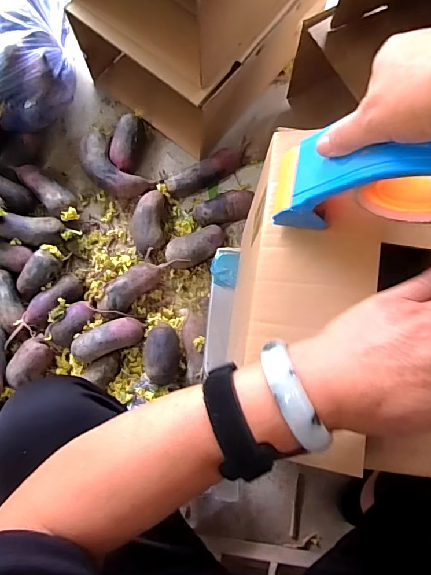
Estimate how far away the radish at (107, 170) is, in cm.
81.8
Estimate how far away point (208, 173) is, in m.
0.784
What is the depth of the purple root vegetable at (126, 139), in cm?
83.2
